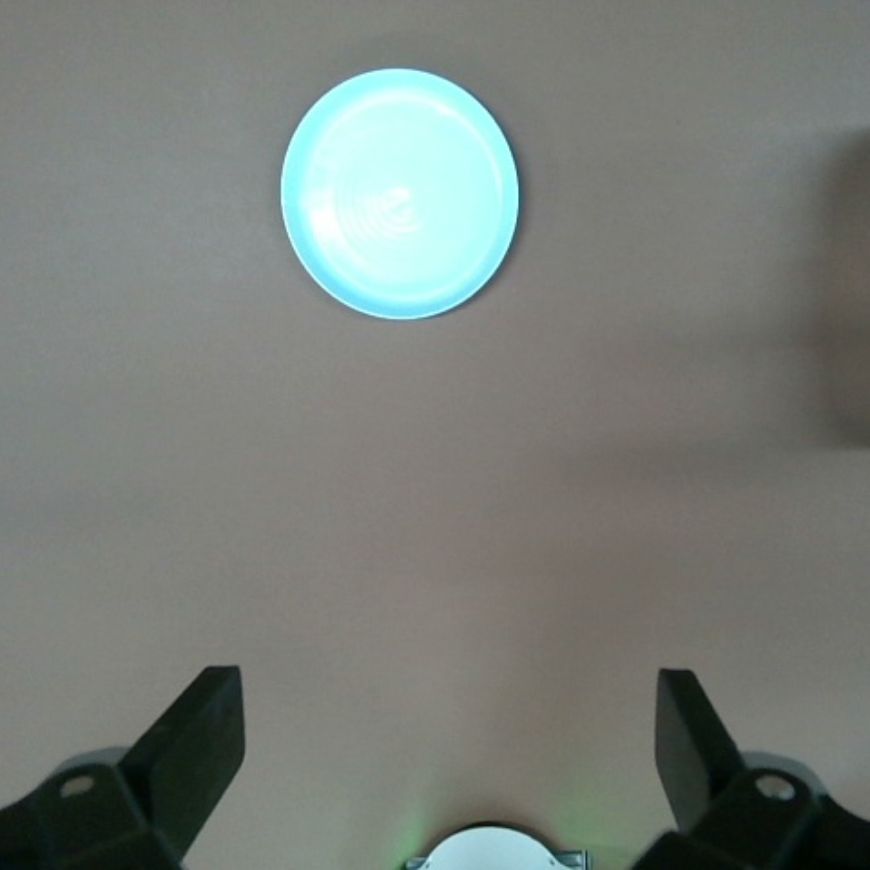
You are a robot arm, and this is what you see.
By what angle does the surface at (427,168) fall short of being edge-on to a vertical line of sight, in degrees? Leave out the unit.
89
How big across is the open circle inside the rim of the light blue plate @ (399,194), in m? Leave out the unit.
0.169
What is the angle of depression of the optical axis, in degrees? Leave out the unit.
75
